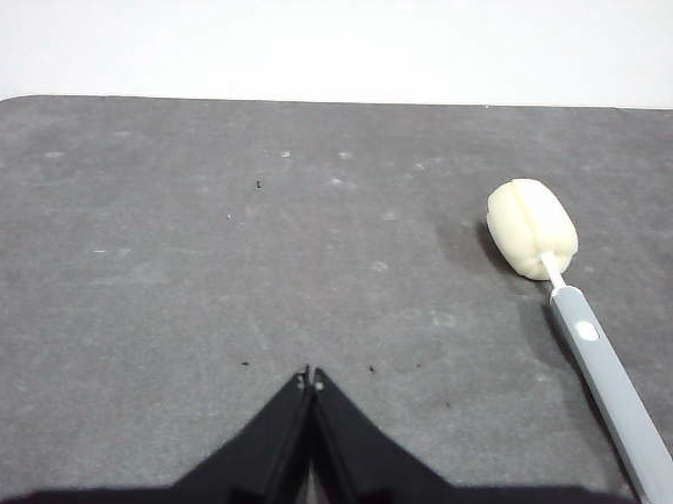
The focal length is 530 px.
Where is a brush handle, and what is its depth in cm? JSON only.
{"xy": [641, 446], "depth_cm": 24.9}
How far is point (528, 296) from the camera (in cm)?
36.4
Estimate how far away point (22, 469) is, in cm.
23.7
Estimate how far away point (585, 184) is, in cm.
52.7
